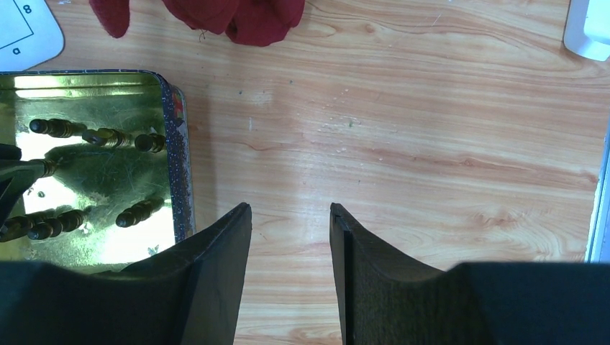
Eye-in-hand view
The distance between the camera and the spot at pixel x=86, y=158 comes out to 0.26m.
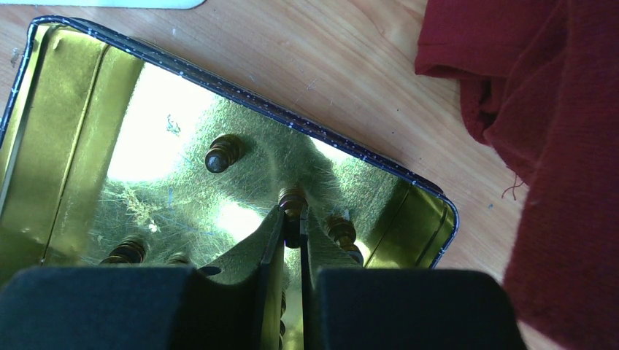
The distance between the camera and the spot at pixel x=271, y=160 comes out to 0.17m.
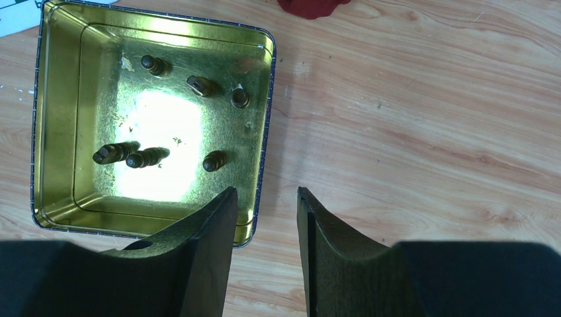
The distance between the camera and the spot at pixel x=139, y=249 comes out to 0.07m.
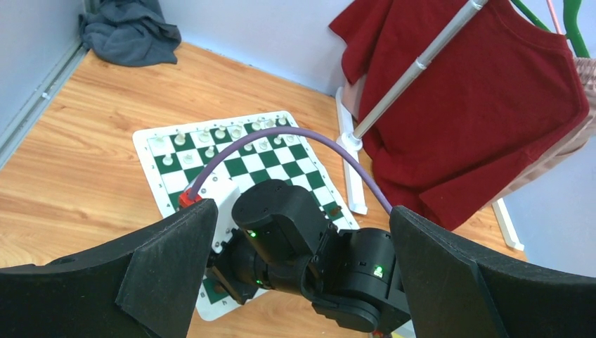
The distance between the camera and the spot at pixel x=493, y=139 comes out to 0.48m.
